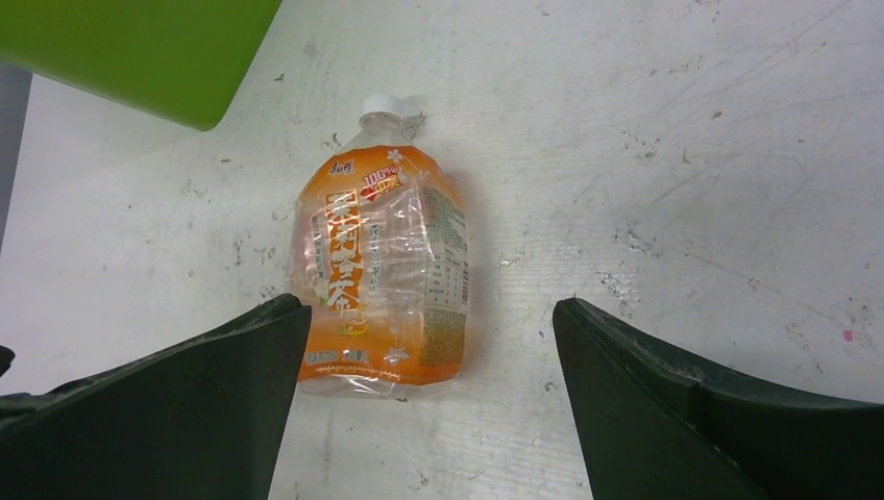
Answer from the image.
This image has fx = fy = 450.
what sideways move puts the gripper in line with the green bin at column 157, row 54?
To line the gripper up with the green bin at column 157, row 54, it needs to move 0.221 meters left.

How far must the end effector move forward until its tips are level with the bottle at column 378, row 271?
Depth-wise, along the approach, the bottle at column 378, row 271 lies in front of the fingers by 0.076 meters.

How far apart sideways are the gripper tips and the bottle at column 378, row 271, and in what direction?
With respect to the gripper tips, the lateral displacement of the bottle at column 378, row 271 is 0.031 meters left.

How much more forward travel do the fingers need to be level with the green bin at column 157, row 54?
For the fingertips to be even with the green bin at column 157, row 54, the arm must advance 0.268 meters.

